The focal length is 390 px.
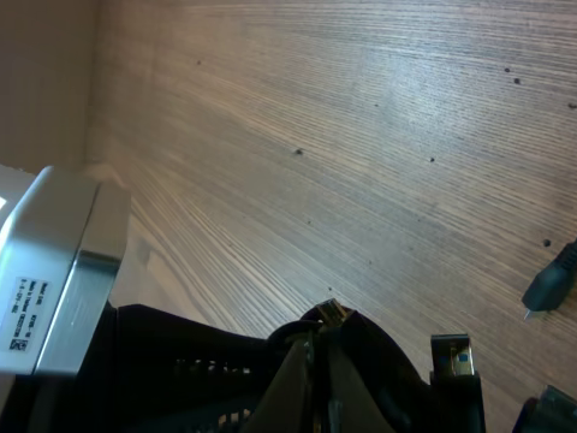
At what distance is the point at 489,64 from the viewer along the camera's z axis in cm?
23.5

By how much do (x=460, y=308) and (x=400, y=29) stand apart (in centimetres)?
20.4

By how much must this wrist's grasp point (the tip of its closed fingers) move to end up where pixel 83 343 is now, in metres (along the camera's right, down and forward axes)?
(-0.057, -0.004, 0.004)

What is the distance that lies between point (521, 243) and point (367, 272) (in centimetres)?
11.9

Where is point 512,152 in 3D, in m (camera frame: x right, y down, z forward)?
(0.137, -0.039, 0.227)

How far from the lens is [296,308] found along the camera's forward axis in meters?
0.374

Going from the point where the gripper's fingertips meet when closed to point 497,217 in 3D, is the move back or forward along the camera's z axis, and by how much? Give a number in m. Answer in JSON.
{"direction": "forward", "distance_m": 0.141}

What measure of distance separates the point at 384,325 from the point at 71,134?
739 mm

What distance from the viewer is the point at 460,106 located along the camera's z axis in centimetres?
24.9

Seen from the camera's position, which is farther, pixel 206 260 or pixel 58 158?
pixel 58 158

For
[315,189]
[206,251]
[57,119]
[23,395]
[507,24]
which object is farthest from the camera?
[57,119]

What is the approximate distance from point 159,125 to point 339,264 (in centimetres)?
36.7

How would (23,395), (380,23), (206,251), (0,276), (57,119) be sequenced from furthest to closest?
(57,119) → (206,251) → (380,23) → (23,395) → (0,276)

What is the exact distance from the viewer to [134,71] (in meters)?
0.619

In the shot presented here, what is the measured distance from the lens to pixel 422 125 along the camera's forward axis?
27.1cm

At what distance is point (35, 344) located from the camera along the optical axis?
9.5 centimetres

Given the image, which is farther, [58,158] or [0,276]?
[58,158]

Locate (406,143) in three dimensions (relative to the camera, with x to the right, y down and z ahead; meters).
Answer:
(0.087, -0.053, 0.280)

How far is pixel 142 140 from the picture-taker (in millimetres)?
609

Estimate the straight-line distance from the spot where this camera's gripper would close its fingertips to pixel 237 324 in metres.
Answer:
0.369

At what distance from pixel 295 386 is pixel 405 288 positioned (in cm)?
23.6

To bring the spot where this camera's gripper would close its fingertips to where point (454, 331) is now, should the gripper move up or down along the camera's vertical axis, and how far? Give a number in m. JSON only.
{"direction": "down", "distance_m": 0.044}

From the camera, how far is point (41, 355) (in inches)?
3.79

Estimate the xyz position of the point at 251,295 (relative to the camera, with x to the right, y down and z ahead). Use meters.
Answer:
(-0.038, 0.085, 0.425)

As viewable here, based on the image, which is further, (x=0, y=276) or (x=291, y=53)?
(x=291, y=53)

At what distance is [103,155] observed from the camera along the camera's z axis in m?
0.731

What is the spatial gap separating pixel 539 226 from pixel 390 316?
0.418ft
